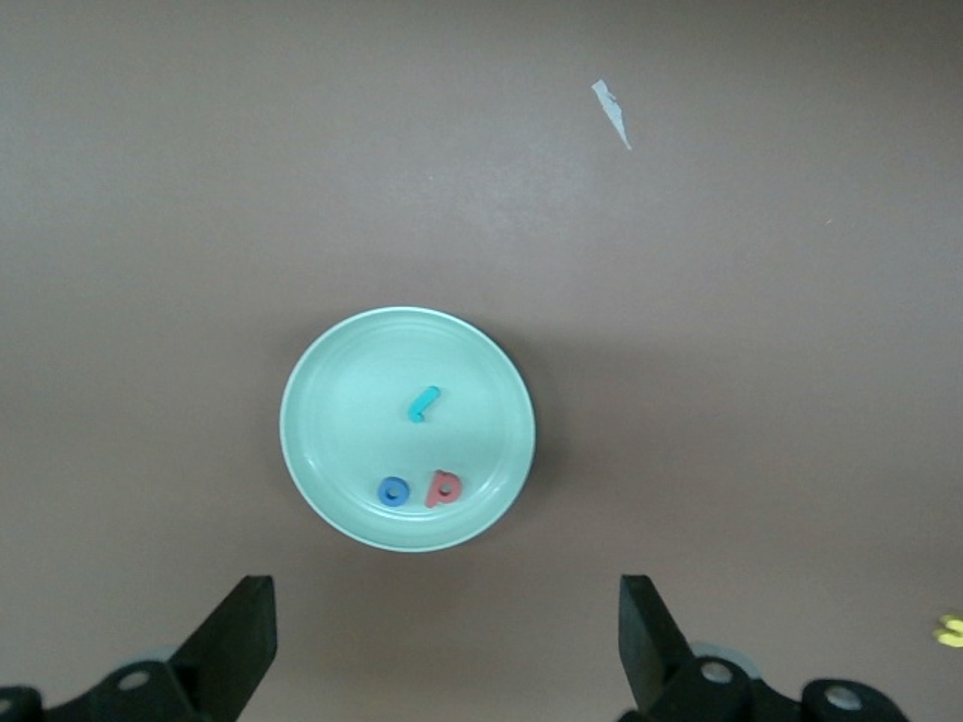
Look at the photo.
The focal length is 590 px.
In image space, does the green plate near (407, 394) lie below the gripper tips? no
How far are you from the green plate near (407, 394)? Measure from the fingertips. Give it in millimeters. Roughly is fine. 312
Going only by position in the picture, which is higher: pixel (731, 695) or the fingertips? the fingertips
